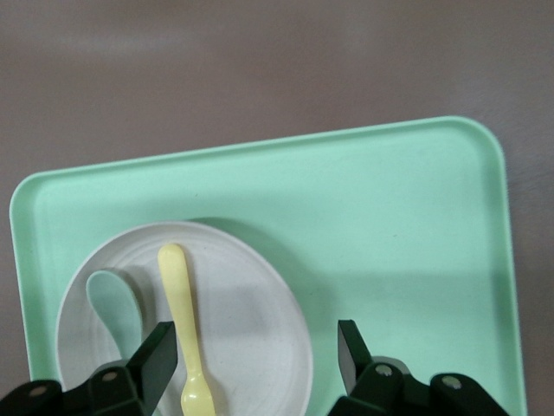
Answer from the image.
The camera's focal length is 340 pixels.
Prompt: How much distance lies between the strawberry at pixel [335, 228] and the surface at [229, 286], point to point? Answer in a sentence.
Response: This image doesn't seem to have a strawberry in it.

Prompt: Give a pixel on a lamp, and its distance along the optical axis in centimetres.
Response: I don't see a lamp.

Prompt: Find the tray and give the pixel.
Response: [406, 225]

